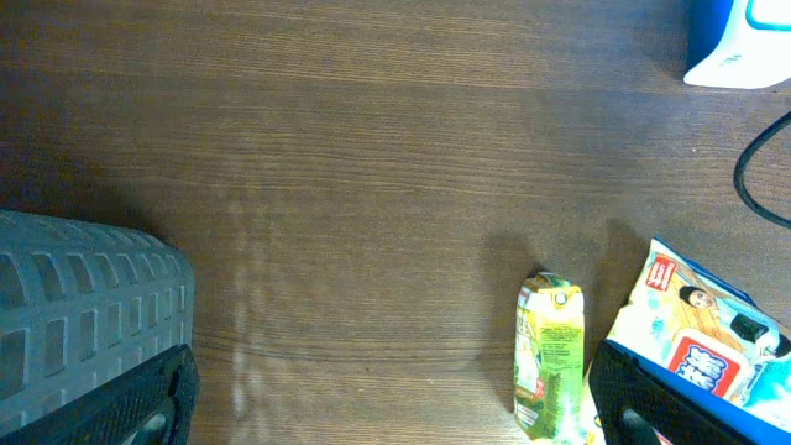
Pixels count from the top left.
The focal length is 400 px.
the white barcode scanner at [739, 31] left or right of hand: Right
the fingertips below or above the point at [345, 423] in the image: Above
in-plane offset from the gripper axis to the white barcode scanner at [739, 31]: 11.2 in to the right / 2.8 in up
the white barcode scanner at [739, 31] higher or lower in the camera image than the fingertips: Higher
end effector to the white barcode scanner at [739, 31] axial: 11.7 in
